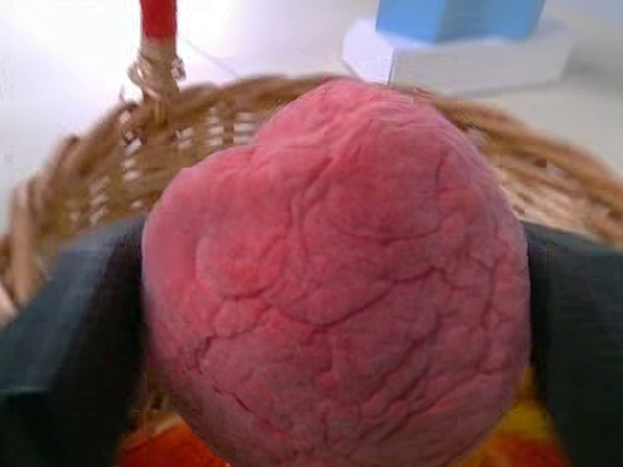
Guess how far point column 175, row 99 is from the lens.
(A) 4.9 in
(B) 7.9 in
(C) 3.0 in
(B)

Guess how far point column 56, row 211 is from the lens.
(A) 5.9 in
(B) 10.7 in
(A)

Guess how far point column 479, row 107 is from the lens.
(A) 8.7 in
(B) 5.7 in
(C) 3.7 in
(A)

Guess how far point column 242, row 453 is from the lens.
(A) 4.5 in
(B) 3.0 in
(B)

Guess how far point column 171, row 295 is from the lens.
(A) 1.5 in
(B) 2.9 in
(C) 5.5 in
(B)

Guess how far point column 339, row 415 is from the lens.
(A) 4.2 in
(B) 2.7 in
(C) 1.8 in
(B)

